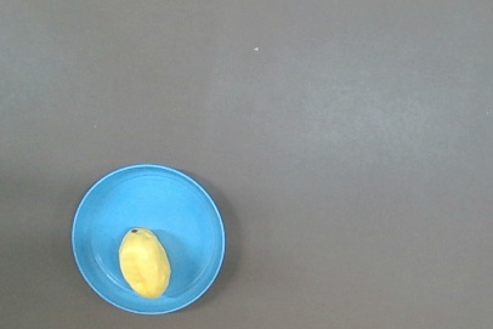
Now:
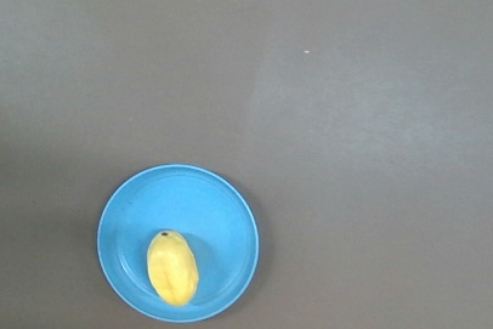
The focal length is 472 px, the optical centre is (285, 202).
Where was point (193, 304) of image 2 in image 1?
[168, 296]
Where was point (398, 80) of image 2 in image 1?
[346, 69]
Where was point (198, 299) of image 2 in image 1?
[172, 291]
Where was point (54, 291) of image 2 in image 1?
[36, 295]
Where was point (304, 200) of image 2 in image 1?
[265, 190]
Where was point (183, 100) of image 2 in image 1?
[144, 103]
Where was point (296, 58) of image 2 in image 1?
[247, 56]
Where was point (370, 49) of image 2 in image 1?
[316, 41]
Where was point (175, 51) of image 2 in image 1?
[132, 58]
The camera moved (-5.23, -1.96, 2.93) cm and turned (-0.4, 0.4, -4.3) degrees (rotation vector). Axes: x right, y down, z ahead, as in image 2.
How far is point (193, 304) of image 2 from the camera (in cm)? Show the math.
In image 1: (168, 296)
Lens distortion: small
With the camera's turn undone = (168, 296) rotated by (0.4, -0.4, 4.3) degrees = (158, 284)
Parallax in x = 158 - 193 = -35 px
Pixels from centre = 158 - 285 = -127 px
Depth = (focal length * move right - pixels from centre * move ahead) / parallax = (472 * (-5.23) - (-127) * 2.93) / (-35) = (-2468.56 - (-372.11)) / (-35) = -2096.45 / (-35) = 59.9 cm
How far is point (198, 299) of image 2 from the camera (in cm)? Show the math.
In image 1: (172, 291)
Lens distortion: small
With the camera's turn undone = (172, 291) rotated by (0.4, -0.4, 4.3) degrees = (162, 279)
Parallax in x = 162 - 198 = -36 px
Pixels from centre = 162 - 285 = -123 px
Depth = (focal length * move right - pixels from centre * move ahead) / parallax = (472 * (-5.23) - (-123) * 2.93) / (-36) = (-2468.56 - (-360.39)) / (-36) = -2108.17 / (-36) = 58.6 cm
